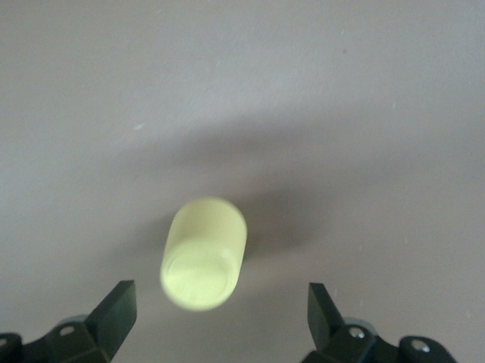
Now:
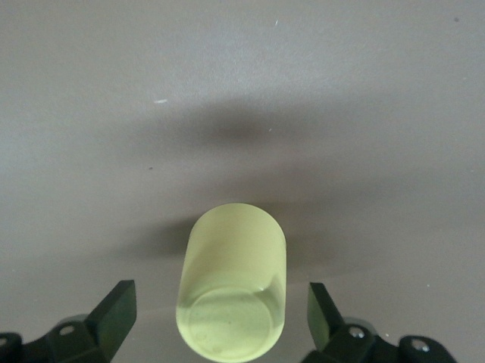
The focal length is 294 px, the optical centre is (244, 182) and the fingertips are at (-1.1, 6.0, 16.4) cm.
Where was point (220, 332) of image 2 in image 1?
[193, 284]
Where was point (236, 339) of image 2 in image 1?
[204, 288]
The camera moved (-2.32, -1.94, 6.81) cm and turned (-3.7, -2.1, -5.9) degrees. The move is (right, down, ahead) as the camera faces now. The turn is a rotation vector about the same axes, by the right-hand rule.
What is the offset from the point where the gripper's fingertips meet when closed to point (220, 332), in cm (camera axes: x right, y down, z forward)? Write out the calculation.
Match in image 1: (193, 284)
Lens distortion: small
Without the rotation = (193, 284) rotated by (3.7, 2.1, 5.9) degrees = (196, 258)
Disparity in y = 258 - 332 = -74 px
Pixels from centre = 258 - 182 = 76 px
Depth = (focal length * move down - pixels from centre * move ahead) / disparity = (294 * (-1.94) - 76 * 6.81) / (-74) = (-570.36 - 517.56) / (-74) = -1087.92 / (-74) = 14.7 cm
Right of the camera = (x - centre x) * depth / focal length = (220 - 244) * 14.7 / 294 = -1.2 cm
Down from the camera = (y - centre y) * depth / focal length = (332 - 182) * 14.7 / 294 = 7.5 cm
From the fingertips = (right, down, depth) - fingertips = (-1.2, 7.5, 14.7) - (-1.1, 6.0, 16.4) = (-0.1, 1.5, -1.7) cm
Would closing now pinch that exact spot? maybe
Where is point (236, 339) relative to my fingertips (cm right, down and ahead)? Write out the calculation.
Match in image 1: (204, 288)
Lens distortion: small
Without the rotation = (204, 288) rotated by (3.7, 2.1, 5.9) degrees = (206, 263)
Disparity in y = 263 - 339 = -76 px
Pixels from centre = 263 - 182 = 81 px
Depth = (focal length * move down - pixels from centre * move ahead) / disparity = (294 * (-1.94) - 81 * 6.81) / (-76) = (-570.36 - 551.61) / (-76) = -1121.97 / (-76) = 14.8 cm
Right of the camera = (x - centre x) * depth / focal length = (236 - 244) * 14.8 / 294 = -0.4 cm
Down from the camera = (y - centre y) * depth / focal length = (339 - 182) * 14.8 / 294 = 7.9 cm
From the fingertips = (right, down, depth) - fingertips = (-0.4, 7.9, 14.8) - (-1.1, 6.0, 16.4) = (0.7, 1.9, -1.6) cm
Would closing now pinch that exact spot? maybe
